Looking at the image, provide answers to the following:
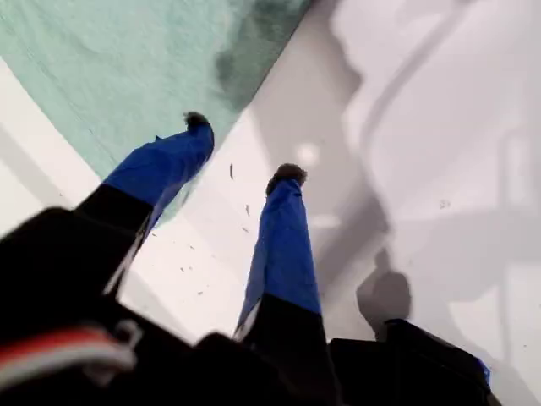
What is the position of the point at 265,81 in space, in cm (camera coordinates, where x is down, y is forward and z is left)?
(-6.6, 22.6, 0.2)

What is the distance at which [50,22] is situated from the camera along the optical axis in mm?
253

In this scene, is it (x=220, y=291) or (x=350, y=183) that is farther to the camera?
(x=220, y=291)

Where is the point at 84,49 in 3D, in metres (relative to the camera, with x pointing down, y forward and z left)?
(-0.094, 0.255, 0.112)

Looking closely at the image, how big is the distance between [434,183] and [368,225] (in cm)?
4.5

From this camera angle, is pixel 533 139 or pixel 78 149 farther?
pixel 78 149

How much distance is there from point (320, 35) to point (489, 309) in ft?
0.608

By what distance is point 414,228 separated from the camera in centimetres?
24.0

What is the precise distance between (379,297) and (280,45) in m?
0.167

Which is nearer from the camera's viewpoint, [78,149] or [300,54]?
[300,54]

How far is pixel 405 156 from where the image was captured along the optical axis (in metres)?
0.221

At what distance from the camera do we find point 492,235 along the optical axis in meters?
0.227

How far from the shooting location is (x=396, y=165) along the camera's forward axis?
225 millimetres

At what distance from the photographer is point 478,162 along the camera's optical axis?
21.2 centimetres

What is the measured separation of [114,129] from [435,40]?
0.204 m

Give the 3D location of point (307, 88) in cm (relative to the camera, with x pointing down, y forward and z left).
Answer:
(-6.1, 22.0, -2.1)

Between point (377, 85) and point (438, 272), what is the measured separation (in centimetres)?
11.7

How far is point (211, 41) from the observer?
225 millimetres

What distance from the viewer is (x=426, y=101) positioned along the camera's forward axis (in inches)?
8.08

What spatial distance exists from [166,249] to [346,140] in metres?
0.172

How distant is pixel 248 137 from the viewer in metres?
0.249
